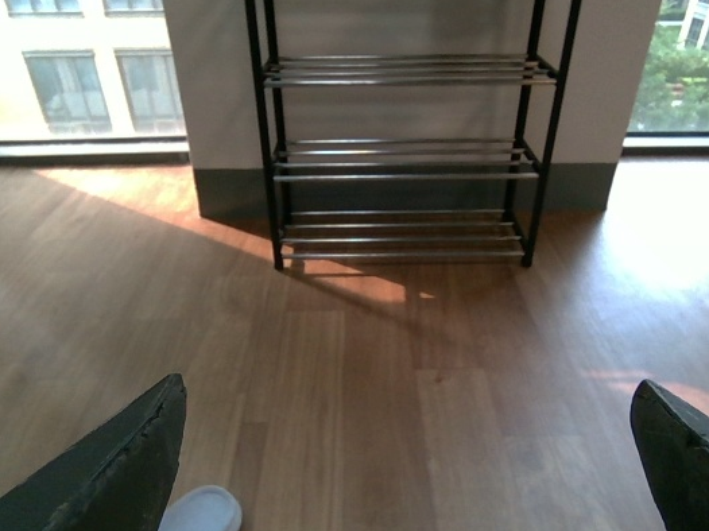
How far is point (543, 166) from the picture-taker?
101.4 centimetres

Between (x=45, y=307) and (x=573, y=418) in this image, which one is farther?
(x=45, y=307)

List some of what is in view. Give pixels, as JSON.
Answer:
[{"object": "shoe rack", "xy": [406, 72]}]

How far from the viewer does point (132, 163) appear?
4.908ft

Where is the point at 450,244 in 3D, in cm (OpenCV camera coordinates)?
(20.0, -4.3, 111.1)

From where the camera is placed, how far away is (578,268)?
1.043m

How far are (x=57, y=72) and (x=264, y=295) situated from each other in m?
0.975

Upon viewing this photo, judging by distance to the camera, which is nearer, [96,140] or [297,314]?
[297,314]

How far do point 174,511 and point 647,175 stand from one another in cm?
139.1

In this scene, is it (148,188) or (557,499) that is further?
(148,188)

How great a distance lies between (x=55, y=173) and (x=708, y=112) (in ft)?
6.030

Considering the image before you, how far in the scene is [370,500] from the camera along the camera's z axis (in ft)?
2.072

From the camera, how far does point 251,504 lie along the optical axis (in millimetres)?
632

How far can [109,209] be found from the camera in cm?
127.6

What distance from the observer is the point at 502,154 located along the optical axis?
3.925 feet

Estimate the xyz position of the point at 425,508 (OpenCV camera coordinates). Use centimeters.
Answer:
(8.3, 28.5, 62.0)

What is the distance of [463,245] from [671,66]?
3.032 ft

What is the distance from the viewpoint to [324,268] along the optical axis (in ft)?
3.439
